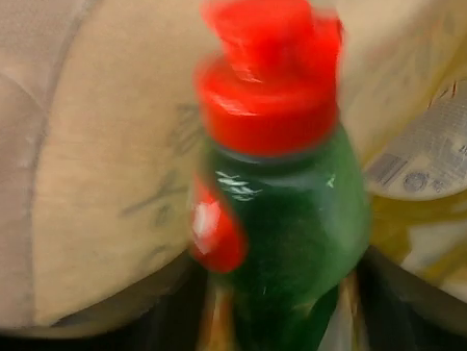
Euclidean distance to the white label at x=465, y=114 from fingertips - 12.5 centimeters
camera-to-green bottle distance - 11.0 centimeters
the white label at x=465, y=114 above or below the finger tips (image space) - above
